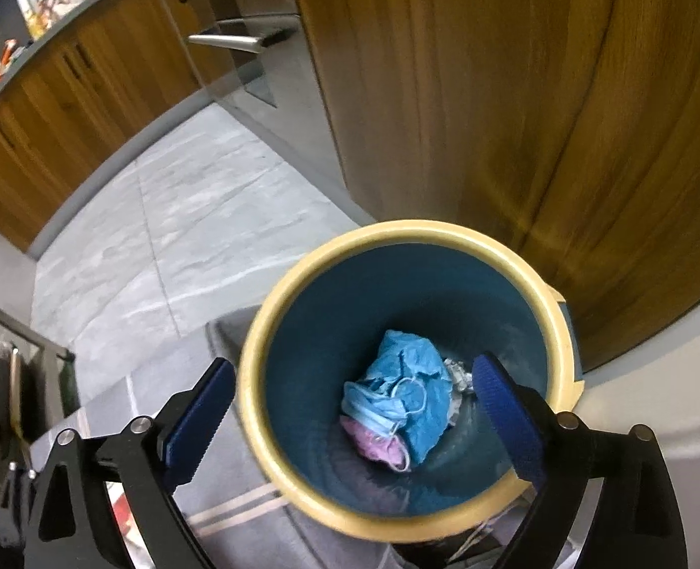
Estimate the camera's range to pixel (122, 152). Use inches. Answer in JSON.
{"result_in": 38.7}
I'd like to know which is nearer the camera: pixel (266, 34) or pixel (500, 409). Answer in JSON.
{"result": "pixel (500, 409)"}
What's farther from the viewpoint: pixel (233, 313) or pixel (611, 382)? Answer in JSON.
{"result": "pixel (233, 313)"}
